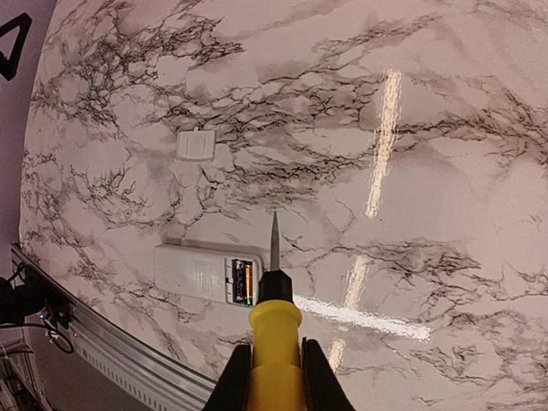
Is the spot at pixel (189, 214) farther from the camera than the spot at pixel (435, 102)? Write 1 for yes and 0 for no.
1
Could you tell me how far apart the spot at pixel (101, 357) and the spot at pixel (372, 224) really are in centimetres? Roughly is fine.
That's roughly 48 cm.
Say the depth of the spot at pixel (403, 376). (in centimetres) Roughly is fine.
Approximately 24 cm.
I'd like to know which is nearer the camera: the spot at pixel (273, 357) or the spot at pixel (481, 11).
The nearer one is the spot at pixel (273, 357).
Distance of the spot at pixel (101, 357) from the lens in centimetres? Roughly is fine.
The camera is 42 cm from the spot at pixel (101, 357).
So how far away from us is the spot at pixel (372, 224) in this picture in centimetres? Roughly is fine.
25 cm or so.
